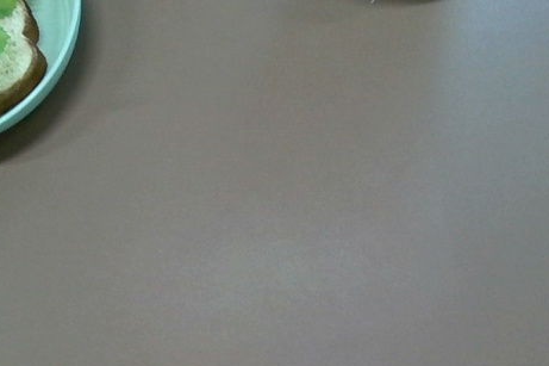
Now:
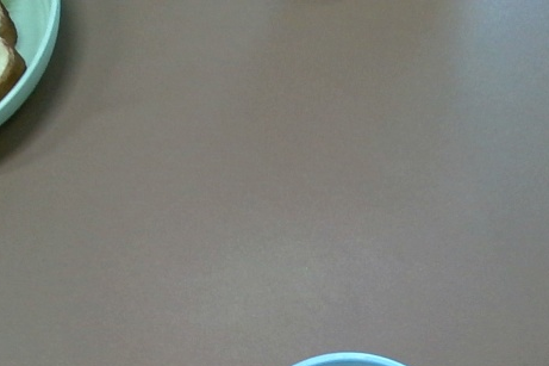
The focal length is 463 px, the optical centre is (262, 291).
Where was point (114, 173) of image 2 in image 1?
[124, 168]
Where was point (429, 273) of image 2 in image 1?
[396, 274]
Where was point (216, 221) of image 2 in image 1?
[213, 216]
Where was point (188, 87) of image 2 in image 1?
[194, 93]
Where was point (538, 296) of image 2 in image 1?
[488, 299]
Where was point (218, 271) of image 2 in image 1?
[213, 261]
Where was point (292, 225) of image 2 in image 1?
[280, 225]
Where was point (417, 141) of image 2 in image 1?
[395, 155]
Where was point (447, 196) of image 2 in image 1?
[417, 206]
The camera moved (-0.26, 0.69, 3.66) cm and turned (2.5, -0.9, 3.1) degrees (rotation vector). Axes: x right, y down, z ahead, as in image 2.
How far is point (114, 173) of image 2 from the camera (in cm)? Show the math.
Match in image 1: (124, 168)
Lens distortion: small
Corrected for the turn = (124, 168) rotated by (-2.5, 0.9, -3.1) degrees = (127, 197)
Disparity in y = 197 - 173 = 24 px
Pixels from centre = 197 - 291 = -94 px
Depth = (focal length · move down - pixels from centre · move ahead) / disparity = (463 · 0.69 - (-94) · 3.66) / 24 = (319.47 - (-344.04)) / 24 = 663.51 / 24 = 27.6 cm
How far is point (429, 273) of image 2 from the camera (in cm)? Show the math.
Match in image 1: (396, 274)
Lens distortion: small
Corrected for the turn = (396, 274) rotated by (-2.5, 0.9, -3.1) degrees = (403, 287)
Disparity in x = 403 - 429 = -26 px
Pixels from centre = 403 - 262 = 141 px
Depth = (focal length · move right - pixels from centre · move ahead) / disparity = (463 · (-0.26) - 141 · 3.66) / (-26) = (-120.38 - 516.06) / (-26) = -636.44 / (-26) = 24.5 cm
